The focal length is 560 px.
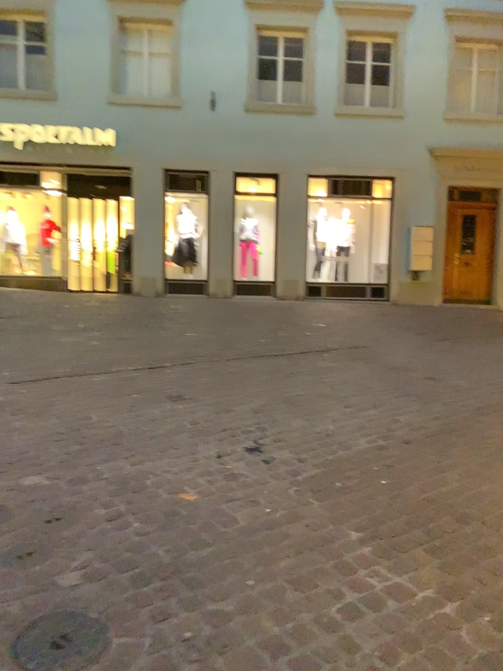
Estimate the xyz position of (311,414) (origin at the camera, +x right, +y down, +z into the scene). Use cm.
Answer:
(46, 64, 413)

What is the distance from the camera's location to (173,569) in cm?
211

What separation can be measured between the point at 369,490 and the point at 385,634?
1086 millimetres

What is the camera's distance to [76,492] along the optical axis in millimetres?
2664

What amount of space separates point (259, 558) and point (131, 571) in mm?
502

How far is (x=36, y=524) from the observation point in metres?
2.37

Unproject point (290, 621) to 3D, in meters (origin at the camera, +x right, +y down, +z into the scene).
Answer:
(0.13, 0.98, 1.85)

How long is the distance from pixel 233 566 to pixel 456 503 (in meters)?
1.23

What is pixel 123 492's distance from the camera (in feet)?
8.85

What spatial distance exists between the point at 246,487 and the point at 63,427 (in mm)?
1369

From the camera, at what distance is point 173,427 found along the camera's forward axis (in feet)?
12.1

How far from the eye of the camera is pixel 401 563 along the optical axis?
221 cm

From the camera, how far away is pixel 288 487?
9.43 ft

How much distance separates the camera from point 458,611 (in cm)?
193

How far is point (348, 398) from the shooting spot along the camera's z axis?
4.58 metres

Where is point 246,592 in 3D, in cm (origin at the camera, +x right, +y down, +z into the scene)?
(-2, 94, 198)

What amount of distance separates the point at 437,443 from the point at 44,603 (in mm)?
2540
